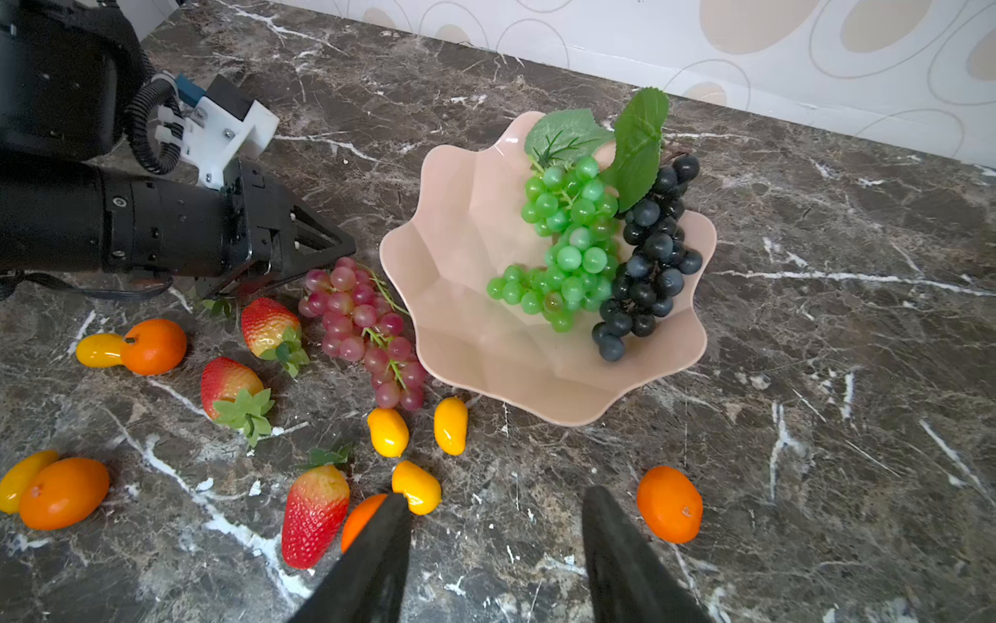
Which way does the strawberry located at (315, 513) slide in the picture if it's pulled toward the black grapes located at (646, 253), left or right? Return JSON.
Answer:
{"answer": "right"}
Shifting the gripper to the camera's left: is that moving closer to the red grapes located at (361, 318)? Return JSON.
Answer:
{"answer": "yes"}
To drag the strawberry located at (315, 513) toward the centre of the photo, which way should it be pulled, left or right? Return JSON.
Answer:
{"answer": "right"}
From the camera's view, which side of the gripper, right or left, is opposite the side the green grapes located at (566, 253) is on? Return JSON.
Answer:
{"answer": "left"}
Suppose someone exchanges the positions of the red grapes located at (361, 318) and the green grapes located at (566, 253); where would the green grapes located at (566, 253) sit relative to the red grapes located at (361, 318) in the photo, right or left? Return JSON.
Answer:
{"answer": "left"}
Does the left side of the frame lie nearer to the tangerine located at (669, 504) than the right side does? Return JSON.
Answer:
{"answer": "no"}
